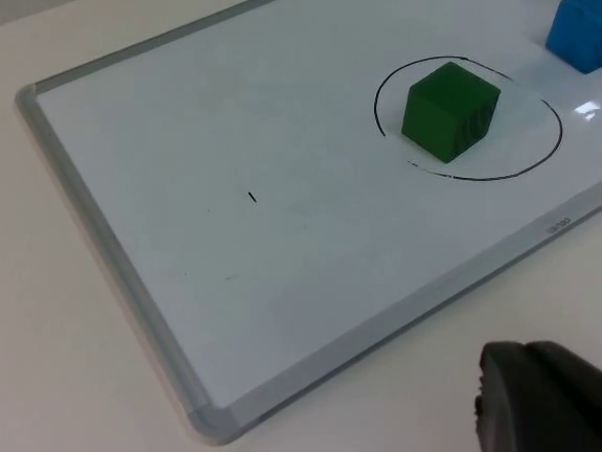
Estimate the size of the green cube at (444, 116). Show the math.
Actual span: about 6.9 cm
Edge pixels: (425, 150), (471, 72)
Apparent span = sqrt((471 - 425)^2 + (150 - 72)^2) = 91 px
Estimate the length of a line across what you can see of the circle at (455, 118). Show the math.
Actual span: about 15.6 cm
Edge pixels: (382, 82), (544, 163)
Apparent span = sqrt((544 - 382)^2 + (163 - 82)^2) = 181 px
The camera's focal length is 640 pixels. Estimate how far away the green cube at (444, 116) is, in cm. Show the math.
Depth = focal length * actual span / apparent span = 640 * 6.9 / 91 = 48.5 cm
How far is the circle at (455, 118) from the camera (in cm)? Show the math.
Depth = focal length * actual span / apparent span = 640 * 15.6 / 181 = 55.2 cm
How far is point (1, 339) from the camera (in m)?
0.437
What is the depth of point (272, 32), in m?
0.643
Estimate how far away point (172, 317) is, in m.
0.439
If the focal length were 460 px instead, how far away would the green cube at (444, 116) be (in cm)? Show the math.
Depth = focal length * actual span / apparent span = 460 * 6.9 / 91 = 34.9 cm
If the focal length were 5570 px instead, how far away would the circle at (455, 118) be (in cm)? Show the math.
Depth = focal length * actual span / apparent span = 5570 * 15.6 / 181 = 480.1 cm
